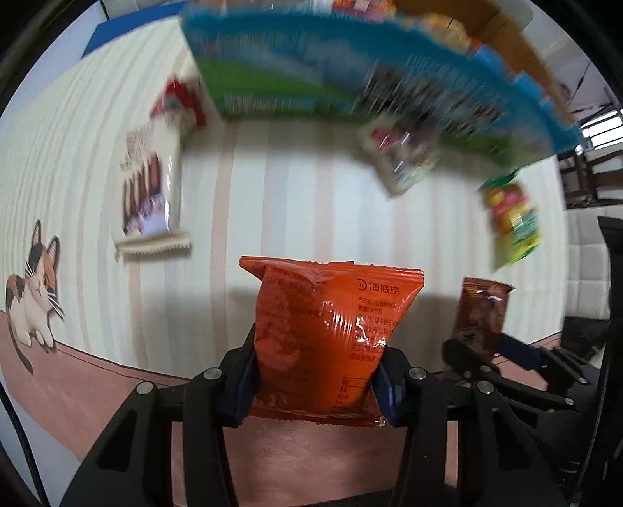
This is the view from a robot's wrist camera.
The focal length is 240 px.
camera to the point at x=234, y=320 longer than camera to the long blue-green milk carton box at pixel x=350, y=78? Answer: Yes
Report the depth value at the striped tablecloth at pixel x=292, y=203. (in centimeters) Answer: About 17.0 cm
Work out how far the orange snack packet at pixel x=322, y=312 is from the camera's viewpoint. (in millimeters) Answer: About 84 mm
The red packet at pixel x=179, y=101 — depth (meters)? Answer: About 0.137 m
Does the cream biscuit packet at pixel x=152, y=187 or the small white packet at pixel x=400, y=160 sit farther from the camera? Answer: The small white packet
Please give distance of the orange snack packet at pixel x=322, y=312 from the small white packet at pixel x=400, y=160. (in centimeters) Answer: About 14.9 cm
